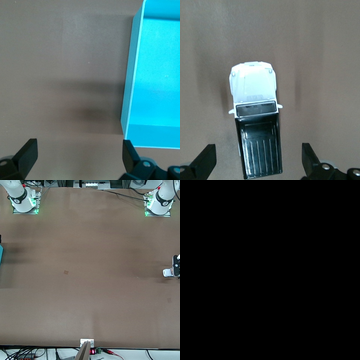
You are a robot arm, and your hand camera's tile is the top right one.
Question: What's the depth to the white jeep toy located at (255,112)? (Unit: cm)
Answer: 14.4 cm

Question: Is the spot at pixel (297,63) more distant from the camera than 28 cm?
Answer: no

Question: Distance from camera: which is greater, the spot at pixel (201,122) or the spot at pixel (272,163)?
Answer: the spot at pixel (201,122)

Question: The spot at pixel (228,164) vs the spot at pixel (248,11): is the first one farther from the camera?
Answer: yes

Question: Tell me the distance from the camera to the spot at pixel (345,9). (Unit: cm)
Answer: 18.2 cm

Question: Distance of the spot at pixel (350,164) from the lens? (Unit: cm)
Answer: 23.0 cm

